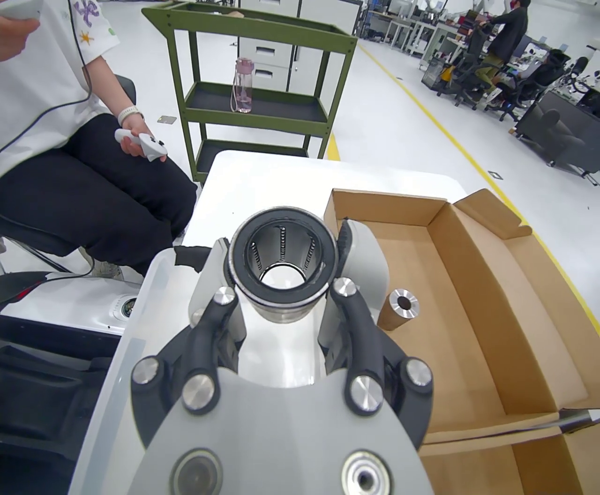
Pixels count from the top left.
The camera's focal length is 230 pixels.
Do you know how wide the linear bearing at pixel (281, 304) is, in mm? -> 51mm
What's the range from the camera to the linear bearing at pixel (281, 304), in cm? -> 9.7cm
